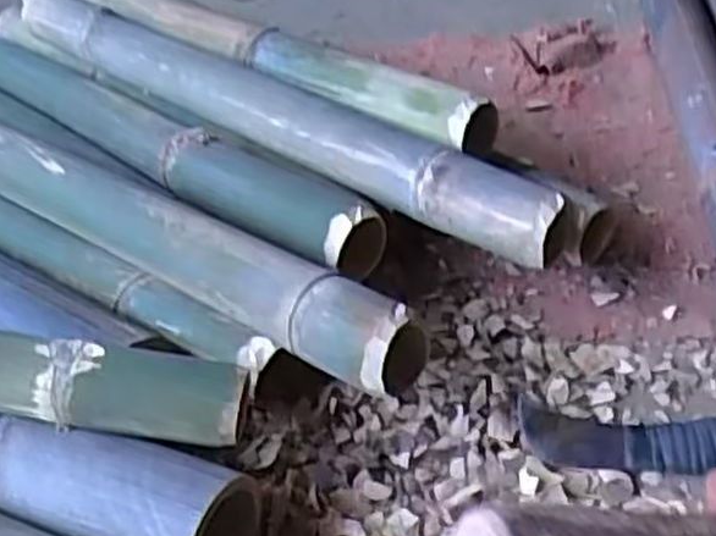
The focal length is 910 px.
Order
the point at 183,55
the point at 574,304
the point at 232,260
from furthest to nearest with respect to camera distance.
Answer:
the point at 183,55, the point at 574,304, the point at 232,260

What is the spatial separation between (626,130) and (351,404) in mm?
395

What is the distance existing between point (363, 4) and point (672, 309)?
2.175 ft

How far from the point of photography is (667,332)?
66.3 cm

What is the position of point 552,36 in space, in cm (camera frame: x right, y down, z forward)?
(20.9, -24.9, 97.3)

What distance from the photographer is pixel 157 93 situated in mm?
877

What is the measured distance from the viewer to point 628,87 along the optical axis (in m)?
0.900

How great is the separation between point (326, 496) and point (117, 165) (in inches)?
15.07

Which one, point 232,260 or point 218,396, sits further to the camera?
point 232,260

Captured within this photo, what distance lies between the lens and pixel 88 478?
21.13 inches

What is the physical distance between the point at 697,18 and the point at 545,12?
0.961 ft

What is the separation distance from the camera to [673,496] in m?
0.574

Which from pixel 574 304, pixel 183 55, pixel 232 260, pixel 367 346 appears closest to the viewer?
pixel 367 346

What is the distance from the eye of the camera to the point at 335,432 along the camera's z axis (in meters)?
0.635

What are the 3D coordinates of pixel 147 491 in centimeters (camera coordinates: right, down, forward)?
(-11.9, 12.6, 52.0)

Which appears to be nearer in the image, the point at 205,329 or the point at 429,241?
the point at 205,329

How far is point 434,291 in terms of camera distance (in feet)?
2.402

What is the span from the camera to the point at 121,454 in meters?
0.546

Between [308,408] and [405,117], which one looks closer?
[308,408]

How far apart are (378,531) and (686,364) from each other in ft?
0.818

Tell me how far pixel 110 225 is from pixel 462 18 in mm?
634

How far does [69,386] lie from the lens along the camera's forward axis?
0.548m

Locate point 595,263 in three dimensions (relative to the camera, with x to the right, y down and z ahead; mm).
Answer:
(186, -4, 714)
